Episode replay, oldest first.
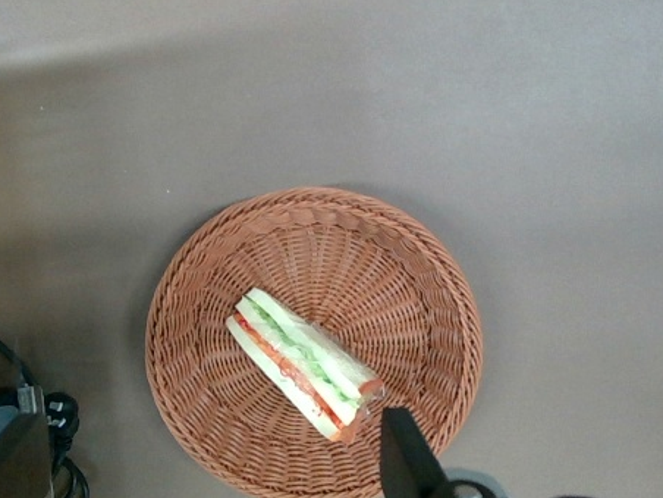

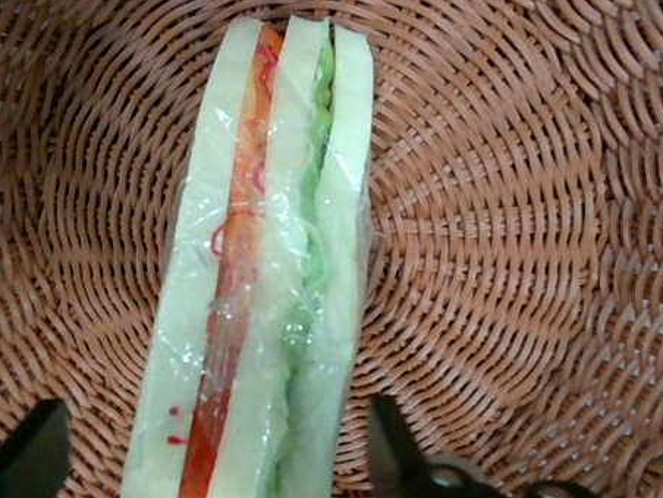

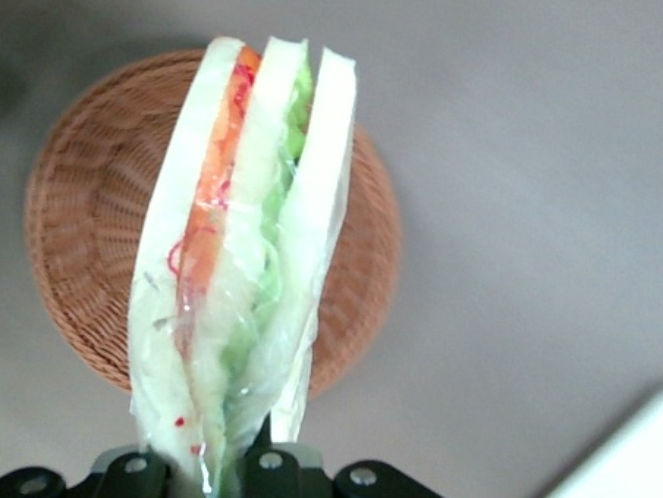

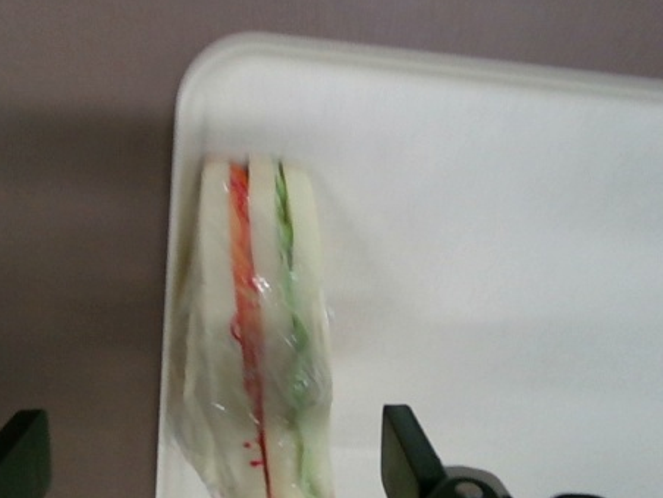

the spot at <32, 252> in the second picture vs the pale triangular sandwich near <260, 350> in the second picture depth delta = 9 cm
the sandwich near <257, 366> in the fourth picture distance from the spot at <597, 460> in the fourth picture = 21 cm
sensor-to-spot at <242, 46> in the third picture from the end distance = 17 cm
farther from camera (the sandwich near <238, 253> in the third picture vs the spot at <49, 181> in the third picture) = The spot at <49, 181> in the third picture
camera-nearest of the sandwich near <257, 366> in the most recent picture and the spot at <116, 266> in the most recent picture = The sandwich near <257, 366> in the most recent picture
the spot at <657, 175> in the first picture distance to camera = 54 cm
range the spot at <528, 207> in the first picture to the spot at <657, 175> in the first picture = 12 cm
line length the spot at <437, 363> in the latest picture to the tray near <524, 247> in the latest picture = 7 cm
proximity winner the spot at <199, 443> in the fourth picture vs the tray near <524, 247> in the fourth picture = The spot at <199, 443> in the fourth picture
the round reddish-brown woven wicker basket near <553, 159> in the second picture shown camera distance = 21 cm
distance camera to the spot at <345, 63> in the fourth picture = 25 cm
